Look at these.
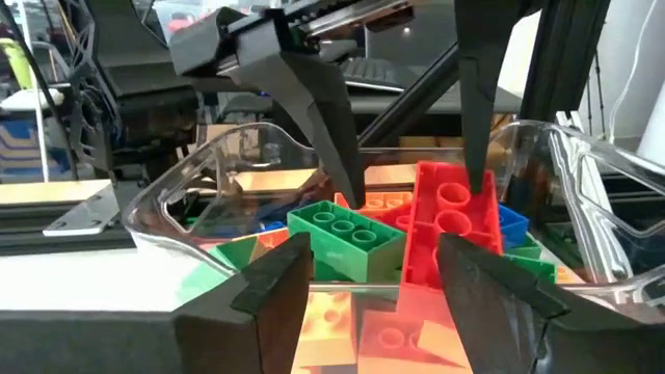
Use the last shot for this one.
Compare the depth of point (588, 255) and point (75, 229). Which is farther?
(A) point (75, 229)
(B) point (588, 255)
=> (A)
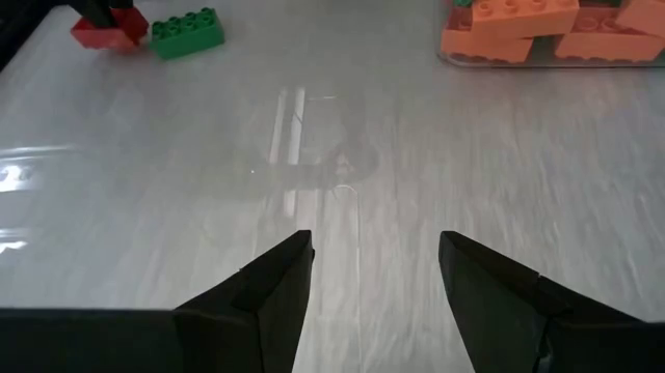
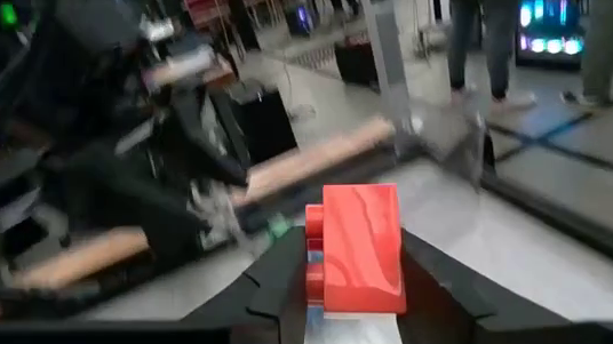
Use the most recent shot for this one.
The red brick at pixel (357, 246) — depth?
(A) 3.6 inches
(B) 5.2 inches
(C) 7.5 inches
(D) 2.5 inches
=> (A)
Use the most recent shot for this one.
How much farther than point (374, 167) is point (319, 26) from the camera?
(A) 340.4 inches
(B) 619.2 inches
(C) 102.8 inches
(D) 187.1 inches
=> (D)
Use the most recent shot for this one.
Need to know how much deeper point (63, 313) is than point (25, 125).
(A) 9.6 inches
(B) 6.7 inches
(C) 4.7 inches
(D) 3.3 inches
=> (A)
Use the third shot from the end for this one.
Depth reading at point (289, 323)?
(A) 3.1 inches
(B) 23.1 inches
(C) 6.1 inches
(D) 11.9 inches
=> (A)
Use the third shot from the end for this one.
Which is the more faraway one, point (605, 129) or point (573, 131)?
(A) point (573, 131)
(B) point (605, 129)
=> (B)
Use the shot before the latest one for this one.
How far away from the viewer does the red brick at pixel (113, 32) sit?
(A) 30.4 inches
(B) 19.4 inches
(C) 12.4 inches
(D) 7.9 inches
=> (C)
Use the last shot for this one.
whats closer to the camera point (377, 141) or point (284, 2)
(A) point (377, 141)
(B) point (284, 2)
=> (A)
